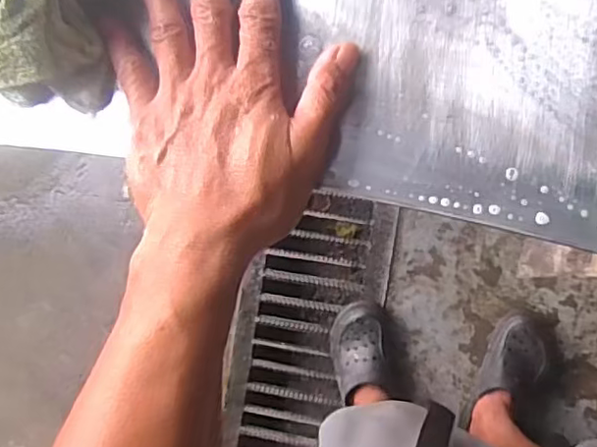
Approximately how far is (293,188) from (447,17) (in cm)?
12.1

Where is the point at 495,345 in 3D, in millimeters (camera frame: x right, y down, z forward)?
(387, 238, 1195)

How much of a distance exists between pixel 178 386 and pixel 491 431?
2.980 feet

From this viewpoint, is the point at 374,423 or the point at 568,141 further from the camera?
the point at 374,423

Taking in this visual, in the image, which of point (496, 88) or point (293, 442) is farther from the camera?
point (293, 442)

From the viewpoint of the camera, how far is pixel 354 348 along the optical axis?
1209 mm

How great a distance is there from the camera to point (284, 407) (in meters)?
1.374

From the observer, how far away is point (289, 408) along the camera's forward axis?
1.378 m

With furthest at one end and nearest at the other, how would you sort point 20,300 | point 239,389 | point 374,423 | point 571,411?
point 20,300, point 239,389, point 571,411, point 374,423

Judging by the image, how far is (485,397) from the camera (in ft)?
3.749

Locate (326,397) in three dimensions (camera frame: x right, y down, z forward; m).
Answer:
(0.065, 0.387, 1.401)

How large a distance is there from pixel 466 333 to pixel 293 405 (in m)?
0.421

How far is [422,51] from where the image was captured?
32.0cm

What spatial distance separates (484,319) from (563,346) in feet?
0.517

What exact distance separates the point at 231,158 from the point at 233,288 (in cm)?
6.5

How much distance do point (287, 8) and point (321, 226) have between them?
1022 millimetres

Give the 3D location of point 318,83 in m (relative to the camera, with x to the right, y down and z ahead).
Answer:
(0.011, -0.072, 0.314)

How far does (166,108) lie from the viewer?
333 millimetres

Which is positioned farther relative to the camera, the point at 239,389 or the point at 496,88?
the point at 239,389

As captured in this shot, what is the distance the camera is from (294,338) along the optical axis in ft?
4.473

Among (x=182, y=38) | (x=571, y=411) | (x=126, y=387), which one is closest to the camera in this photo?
(x=126, y=387)

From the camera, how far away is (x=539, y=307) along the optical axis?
1.177 m

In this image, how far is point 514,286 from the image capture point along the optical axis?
1.186m
